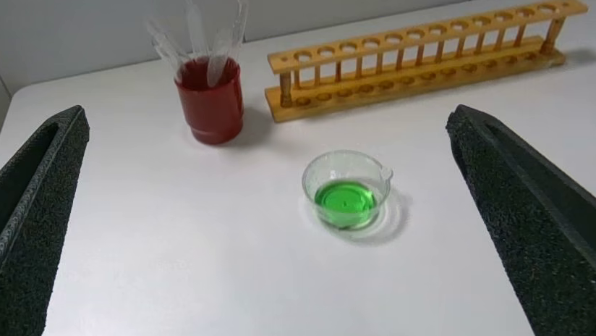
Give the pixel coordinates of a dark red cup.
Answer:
(210, 108)

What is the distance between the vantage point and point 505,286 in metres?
0.449

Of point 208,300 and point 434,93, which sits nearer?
point 208,300

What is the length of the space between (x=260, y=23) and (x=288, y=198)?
0.355 meters

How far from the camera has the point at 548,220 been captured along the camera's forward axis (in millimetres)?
91

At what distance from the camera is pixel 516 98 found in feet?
2.044

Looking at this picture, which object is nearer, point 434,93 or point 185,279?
point 185,279

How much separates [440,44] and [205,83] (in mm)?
306

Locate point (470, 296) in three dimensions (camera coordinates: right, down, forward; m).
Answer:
(0.149, 0.112, 0.442)

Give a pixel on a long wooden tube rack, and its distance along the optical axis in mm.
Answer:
[419, 59], 648 mm

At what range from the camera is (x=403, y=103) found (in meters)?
0.624

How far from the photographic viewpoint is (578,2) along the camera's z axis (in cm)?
60.8

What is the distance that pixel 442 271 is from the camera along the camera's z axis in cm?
46.0

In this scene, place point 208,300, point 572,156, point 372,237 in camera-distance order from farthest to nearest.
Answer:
1. point 572,156
2. point 372,237
3. point 208,300

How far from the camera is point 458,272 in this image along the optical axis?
0.459 meters

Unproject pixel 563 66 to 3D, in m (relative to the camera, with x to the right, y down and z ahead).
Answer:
(0.351, -0.136, 0.663)

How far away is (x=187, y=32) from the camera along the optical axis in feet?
2.394

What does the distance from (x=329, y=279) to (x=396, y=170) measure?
0.521 ft

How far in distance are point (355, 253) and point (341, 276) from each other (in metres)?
0.030
